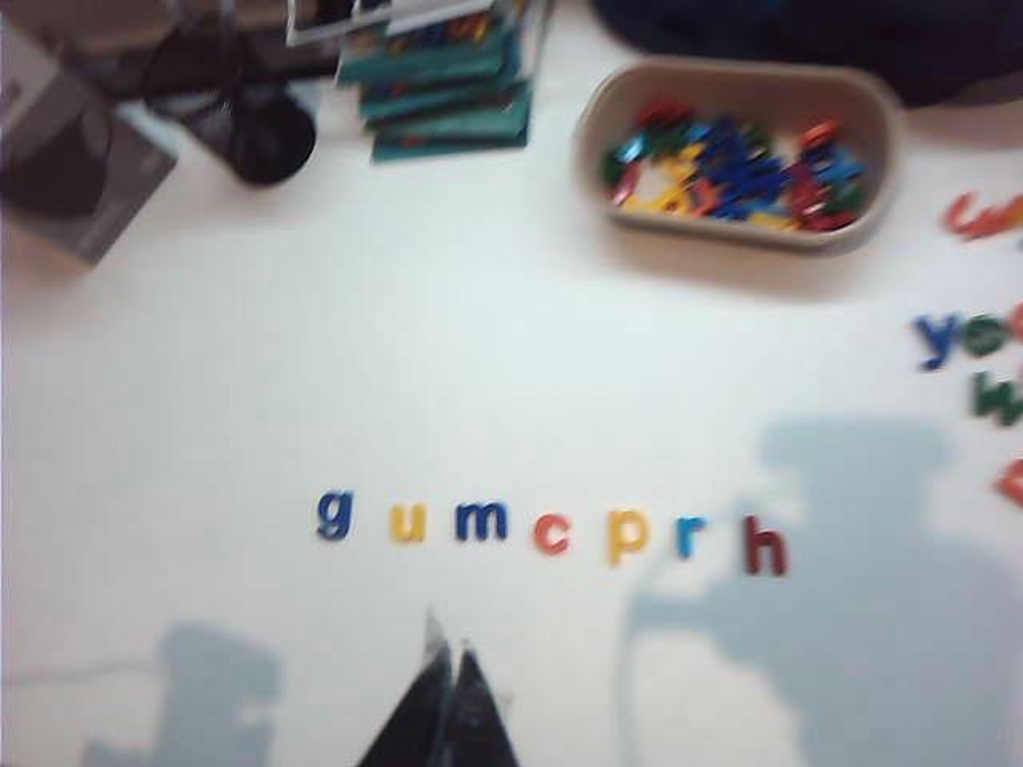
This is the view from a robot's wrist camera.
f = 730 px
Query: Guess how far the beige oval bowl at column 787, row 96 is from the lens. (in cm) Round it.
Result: 46
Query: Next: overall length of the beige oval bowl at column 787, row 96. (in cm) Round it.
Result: 19
